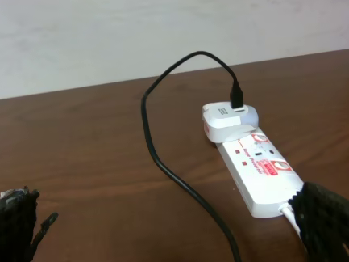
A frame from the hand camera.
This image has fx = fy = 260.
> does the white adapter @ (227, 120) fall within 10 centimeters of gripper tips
no
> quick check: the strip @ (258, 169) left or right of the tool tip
I'd say right.
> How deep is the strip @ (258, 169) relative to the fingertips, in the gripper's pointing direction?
Still 0.174 meters.
